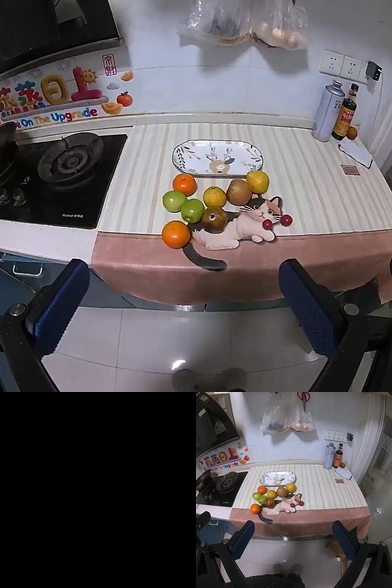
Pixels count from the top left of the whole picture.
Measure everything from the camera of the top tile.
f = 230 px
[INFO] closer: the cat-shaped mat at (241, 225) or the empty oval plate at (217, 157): cat-shaped mat
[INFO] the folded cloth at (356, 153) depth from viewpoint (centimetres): 70.6
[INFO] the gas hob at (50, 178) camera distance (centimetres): 66.3
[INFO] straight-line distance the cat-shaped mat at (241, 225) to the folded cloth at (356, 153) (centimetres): 59.5
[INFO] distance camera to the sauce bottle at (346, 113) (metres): 0.682
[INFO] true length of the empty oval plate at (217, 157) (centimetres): 28.6
